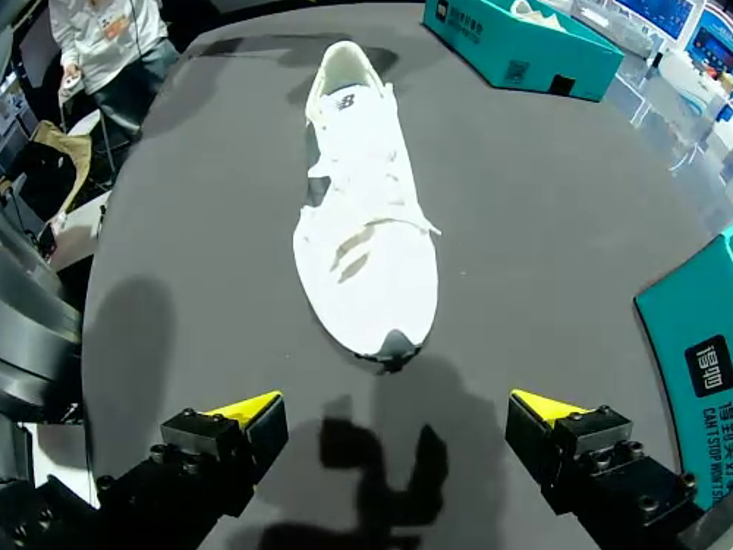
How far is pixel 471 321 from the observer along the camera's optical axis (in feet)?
0.81

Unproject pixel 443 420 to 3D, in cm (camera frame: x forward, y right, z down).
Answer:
(21.2, 5.7, 11.0)

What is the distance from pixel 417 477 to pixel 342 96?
31.9cm

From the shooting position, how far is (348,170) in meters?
0.22

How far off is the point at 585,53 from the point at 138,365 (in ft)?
2.58

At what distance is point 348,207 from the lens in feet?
0.68

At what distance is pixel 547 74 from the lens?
39.7 cm

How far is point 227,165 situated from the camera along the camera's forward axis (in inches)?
13.29

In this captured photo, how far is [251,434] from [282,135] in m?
0.37

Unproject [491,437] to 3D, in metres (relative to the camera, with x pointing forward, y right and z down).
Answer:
(0.203, 0.096, 0.127)

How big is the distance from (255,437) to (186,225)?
0.958ft

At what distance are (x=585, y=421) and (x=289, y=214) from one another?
0.958 ft

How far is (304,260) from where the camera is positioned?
0.731ft

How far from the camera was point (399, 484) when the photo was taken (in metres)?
0.19

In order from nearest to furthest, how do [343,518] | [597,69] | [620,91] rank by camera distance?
[343,518] → [597,69] → [620,91]

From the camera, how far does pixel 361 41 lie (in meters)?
0.51

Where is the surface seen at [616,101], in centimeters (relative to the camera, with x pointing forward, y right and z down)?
(47.7, 58.6, -43.2)

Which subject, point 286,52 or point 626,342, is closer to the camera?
point 626,342

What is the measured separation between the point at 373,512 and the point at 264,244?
249 millimetres

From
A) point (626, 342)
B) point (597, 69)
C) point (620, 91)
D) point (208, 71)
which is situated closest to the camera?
point (626, 342)

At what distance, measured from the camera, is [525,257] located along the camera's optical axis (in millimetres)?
276

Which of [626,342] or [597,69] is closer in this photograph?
[626,342]

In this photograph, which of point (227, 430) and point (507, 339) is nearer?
point (227, 430)
